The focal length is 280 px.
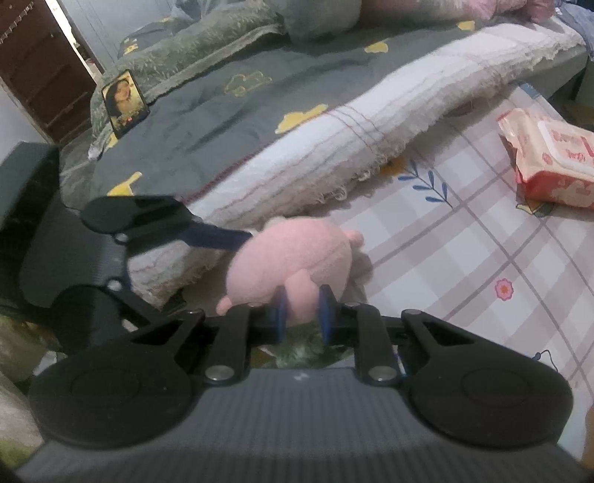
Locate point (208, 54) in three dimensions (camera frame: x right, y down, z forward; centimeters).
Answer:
(-18.0, -33.3, 43.0)

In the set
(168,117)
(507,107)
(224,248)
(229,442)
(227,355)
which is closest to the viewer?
(229,442)

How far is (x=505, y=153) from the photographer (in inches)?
10.70

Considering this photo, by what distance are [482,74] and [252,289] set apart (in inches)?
15.18

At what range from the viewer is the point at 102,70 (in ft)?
5.54

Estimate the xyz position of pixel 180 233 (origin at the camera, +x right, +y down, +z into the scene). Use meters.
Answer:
(-0.087, 0.002, 0.185)

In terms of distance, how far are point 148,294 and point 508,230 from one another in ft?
1.22

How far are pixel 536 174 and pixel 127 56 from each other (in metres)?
0.77

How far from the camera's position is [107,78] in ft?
1.45

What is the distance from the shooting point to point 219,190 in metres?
0.25

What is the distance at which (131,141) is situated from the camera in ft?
1.20

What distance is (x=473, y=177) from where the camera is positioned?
268mm

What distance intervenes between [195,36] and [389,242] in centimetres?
52.5

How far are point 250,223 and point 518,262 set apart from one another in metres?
0.27

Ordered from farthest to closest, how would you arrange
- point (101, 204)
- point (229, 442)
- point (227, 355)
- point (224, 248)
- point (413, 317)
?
point (224, 248) → point (101, 204) → point (413, 317) → point (227, 355) → point (229, 442)

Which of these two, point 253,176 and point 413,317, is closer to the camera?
point 413,317

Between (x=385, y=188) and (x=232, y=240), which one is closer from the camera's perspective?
(x=232, y=240)

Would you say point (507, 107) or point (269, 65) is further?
point (269, 65)

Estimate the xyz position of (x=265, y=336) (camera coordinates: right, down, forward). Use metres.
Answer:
(-0.013, 0.036, 0.089)

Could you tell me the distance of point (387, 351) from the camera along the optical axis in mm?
65

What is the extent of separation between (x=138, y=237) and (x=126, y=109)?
1.302 ft

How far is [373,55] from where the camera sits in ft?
1.19

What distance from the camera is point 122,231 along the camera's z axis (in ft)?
0.52
